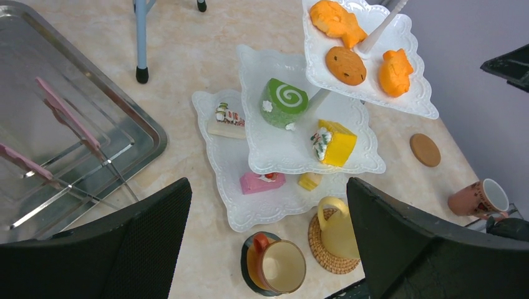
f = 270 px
<question>Please report the left/right offset of the yellow cake at (333, 139) from the gripper. Answer in cm. Roughly is fine.</question>
<answer>The left/right gap between the gripper fingers and the yellow cake at (333, 139) measures 8 cm right.</answer>
<question>Please report the left/right offset of the cream mug at (339, 239) from the gripper. Answer in cm. Roughly is fine.</question>
<answer>The left/right gap between the gripper fingers and the cream mug at (339, 239) measures 10 cm right.</answer>
<question>gripper pushed 11 cm where it points... still short of the cream mug at (339, 239)?</question>
<answer>no</answer>
